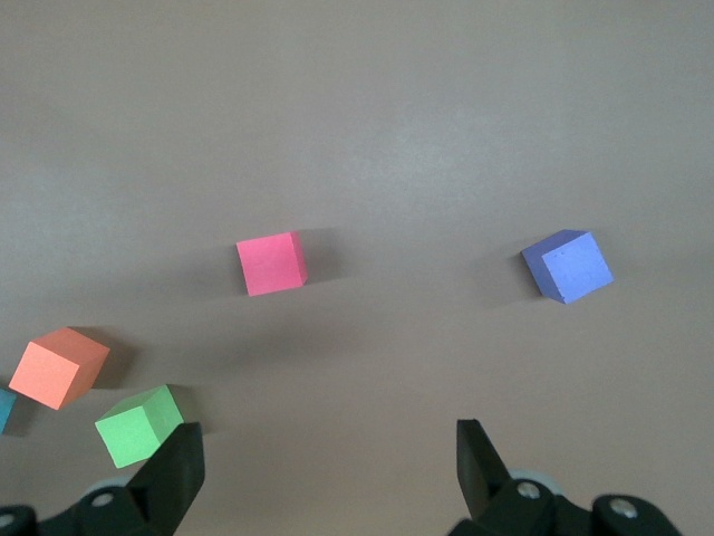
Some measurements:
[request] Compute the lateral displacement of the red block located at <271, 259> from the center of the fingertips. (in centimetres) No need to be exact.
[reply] Should be 8 cm to the left.
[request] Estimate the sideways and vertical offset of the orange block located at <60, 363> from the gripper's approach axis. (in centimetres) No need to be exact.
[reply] The gripper should go 31 cm to the left and 8 cm down.
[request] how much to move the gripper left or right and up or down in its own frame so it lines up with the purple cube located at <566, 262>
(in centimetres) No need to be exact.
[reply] To center the purple cube located at <566, 262> on the tool axis, the gripper moves 24 cm to the right and 3 cm up.
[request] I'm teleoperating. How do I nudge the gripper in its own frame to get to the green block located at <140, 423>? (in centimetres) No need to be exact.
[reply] The TCP reaches the green block located at <140, 423> after a tool-frame translation of 23 cm to the left, 15 cm down and 30 cm forward.
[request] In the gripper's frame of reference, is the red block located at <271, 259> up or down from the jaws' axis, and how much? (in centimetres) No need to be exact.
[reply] The up/down move of the end effector in its own frame that lines it up with the red block located at <271, 259> is 4 cm up.
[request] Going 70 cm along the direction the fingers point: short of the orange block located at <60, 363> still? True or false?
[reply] false
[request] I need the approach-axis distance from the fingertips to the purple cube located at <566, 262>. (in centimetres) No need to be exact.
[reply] Approx. 30 cm.
